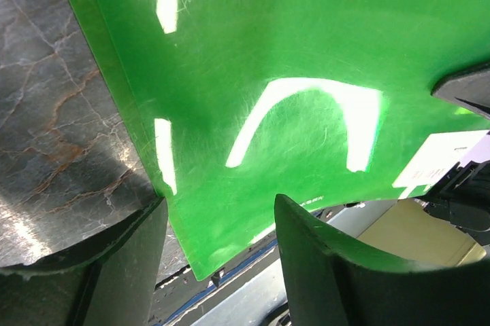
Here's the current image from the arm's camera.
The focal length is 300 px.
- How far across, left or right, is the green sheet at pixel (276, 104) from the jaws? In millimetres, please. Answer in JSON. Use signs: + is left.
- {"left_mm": -28}
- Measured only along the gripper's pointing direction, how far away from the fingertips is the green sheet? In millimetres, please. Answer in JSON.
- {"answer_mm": 28}
